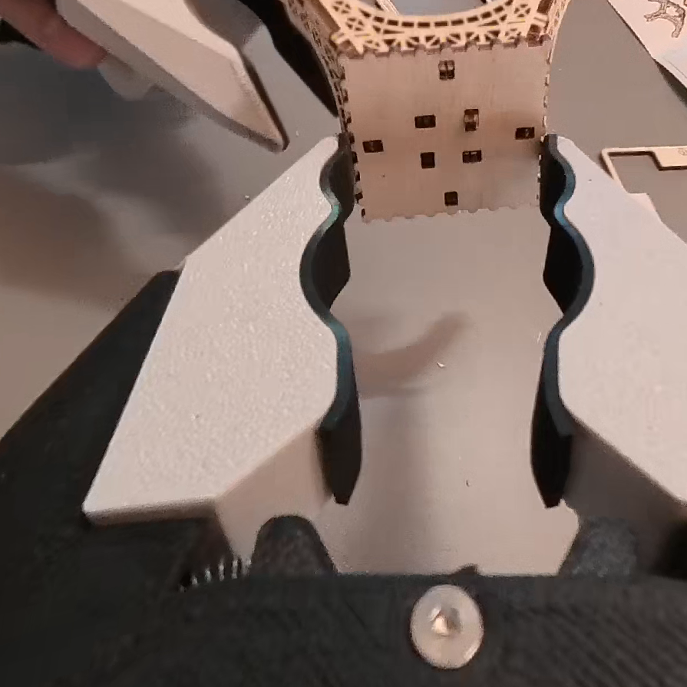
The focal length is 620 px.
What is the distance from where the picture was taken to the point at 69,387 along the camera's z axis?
0.274ft

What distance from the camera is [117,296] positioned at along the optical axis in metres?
0.228

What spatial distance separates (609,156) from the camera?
0.268m

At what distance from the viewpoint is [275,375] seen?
0.265 feet

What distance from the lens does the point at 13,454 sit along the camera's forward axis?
0.078 metres

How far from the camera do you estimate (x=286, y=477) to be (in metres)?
0.075

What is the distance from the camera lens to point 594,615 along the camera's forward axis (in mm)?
54

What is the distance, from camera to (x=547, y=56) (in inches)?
4.67

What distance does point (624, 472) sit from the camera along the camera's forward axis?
0.219 feet

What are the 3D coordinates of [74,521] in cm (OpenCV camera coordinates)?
(-2.5, 1.6, 7.2)
